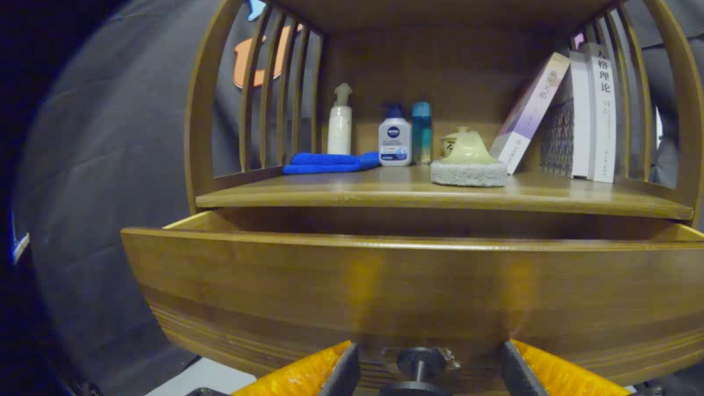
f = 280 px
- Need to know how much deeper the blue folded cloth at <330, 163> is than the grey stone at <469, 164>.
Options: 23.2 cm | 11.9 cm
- 23.2 cm
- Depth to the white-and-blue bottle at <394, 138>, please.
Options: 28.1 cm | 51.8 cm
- 51.8 cm
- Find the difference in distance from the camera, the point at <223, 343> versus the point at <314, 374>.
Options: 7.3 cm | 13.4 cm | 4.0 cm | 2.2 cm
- 7.3 cm
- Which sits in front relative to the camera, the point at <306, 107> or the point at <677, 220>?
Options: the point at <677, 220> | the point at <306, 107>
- the point at <677, 220>
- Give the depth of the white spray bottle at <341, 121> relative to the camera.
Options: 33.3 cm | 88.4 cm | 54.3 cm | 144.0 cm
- 54.3 cm
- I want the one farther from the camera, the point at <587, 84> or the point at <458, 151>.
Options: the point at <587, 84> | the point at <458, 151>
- the point at <587, 84>
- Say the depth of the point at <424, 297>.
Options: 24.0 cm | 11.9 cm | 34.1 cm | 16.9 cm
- 11.9 cm
